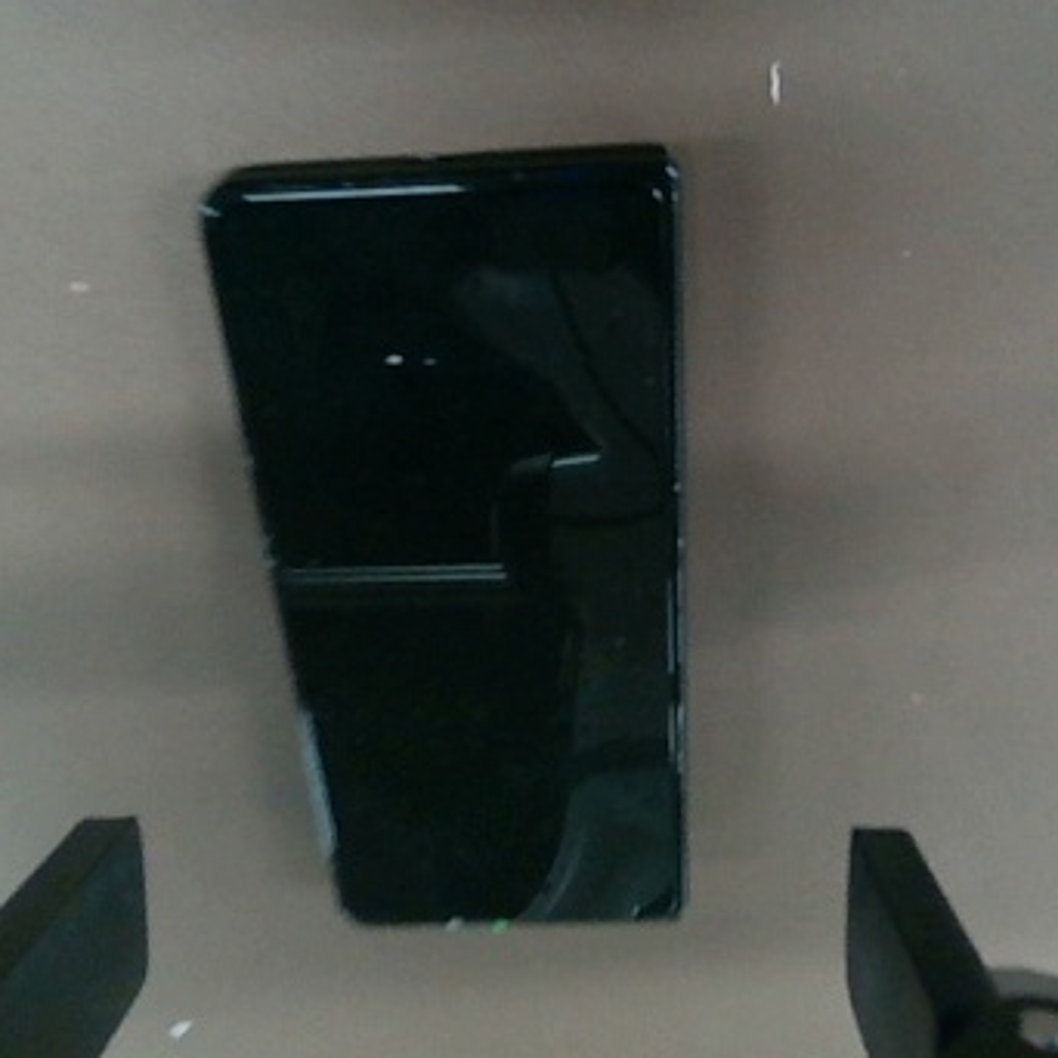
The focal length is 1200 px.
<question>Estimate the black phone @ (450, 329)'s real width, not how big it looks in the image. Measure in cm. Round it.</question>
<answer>7cm</answer>
